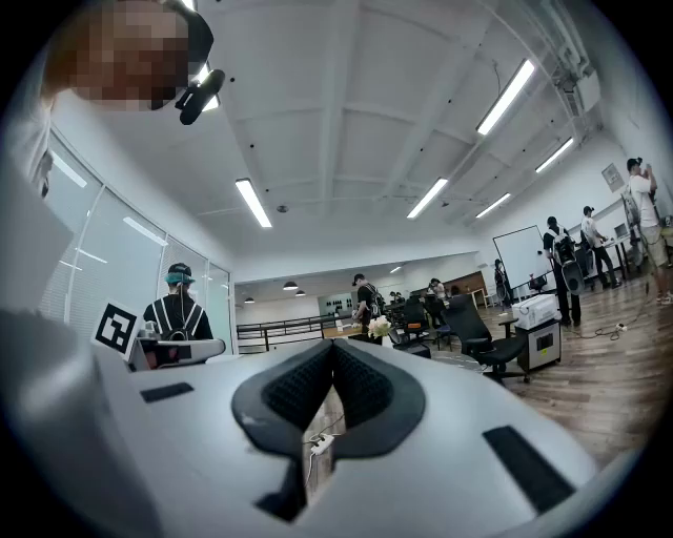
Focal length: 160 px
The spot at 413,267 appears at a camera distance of 5310 millimeters.
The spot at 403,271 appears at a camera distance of 5280 millimeters.
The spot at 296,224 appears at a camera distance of 4141 millimeters.
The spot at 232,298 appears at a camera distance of 3392 millimeters.
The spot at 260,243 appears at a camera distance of 3902 millimeters.
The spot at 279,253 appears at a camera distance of 3895 millimeters.
